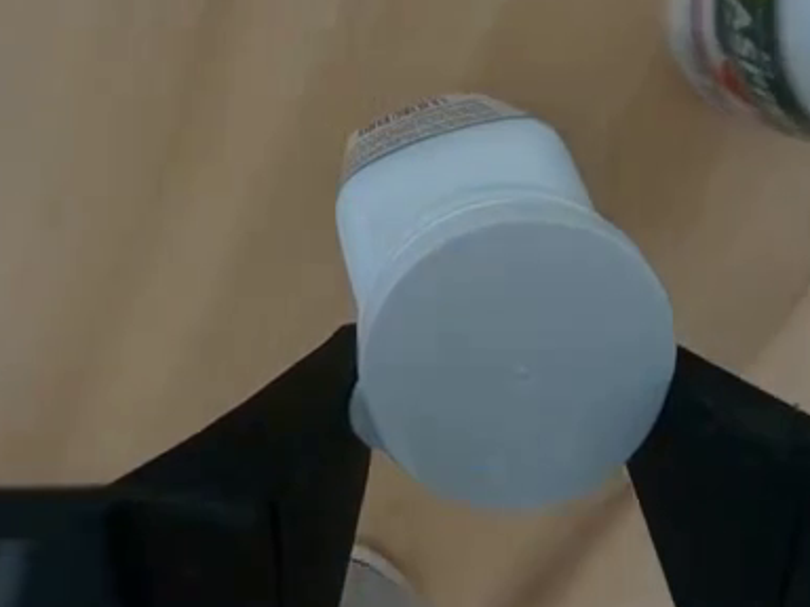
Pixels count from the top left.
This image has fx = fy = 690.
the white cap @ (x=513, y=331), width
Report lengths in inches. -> It's about 1.5 inches across.
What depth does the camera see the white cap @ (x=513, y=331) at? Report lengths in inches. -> Close to 3.2 inches.
